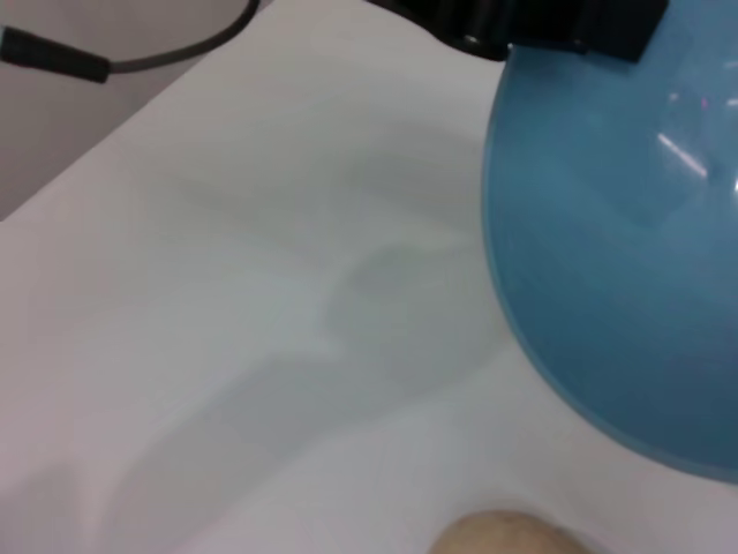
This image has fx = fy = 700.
Operator: What's the camera's distance to pixel (66, 200)?
A: 118.7 cm B: 56.1 cm
Robot: B
Operator: Is pixel (496, 501) in front of pixel (216, 283), as seen from the camera?
A: No B: Yes
Robot: B
Operator: In terms of distance to the camera, which is greater: pixel (45, 486) or pixel (449, 478)?
A: pixel (449, 478) B: pixel (45, 486)
Robot: B
Operator: As seen in the photo, which lies farther from the camera: pixel (279, 461) or pixel (218, 344)?
A: pixel (279, 461) B: pixel (218, 344)
Robot: B
Operator: how far apart pixel (496, 501) and pixel (45, 486)
A: 23.6 cm B: 13.1 cm
Robot: A
